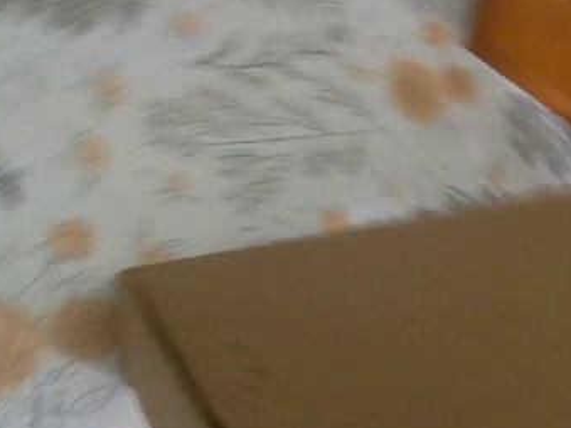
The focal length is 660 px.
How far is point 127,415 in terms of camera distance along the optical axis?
28.3 cm

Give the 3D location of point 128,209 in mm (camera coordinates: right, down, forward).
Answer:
(-73, -2, 314)

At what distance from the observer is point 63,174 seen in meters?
0.305

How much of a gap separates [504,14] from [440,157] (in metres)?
0.135

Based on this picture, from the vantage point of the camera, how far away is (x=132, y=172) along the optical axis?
0.321 meters

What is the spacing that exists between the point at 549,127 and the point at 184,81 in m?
0.283

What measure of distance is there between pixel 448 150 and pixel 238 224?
0.163 meters

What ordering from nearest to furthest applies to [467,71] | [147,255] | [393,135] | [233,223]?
[147,255] → [233,223] → [393,135] → [467,71]

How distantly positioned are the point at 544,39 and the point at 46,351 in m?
0.405

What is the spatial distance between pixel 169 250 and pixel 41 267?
5.7cm

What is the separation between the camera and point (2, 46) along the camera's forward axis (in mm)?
312

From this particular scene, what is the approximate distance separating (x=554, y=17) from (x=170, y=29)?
31.1 cm

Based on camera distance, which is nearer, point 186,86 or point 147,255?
point 147,255

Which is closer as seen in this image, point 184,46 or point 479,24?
point 184,46

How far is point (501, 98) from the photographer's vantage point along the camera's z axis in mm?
466

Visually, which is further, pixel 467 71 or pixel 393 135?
pixel 467 71

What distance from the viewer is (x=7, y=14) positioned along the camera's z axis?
12.55 inches

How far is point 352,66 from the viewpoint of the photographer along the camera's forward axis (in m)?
0.408

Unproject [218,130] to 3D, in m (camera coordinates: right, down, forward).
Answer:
(-0.035, -0.043, 0.350)

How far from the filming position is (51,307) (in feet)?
0.932

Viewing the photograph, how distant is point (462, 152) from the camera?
429 mm

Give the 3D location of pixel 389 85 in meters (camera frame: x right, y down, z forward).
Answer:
(0.067, -0.082, 0.418)

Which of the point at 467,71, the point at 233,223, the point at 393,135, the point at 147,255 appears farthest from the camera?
the point at 467,71
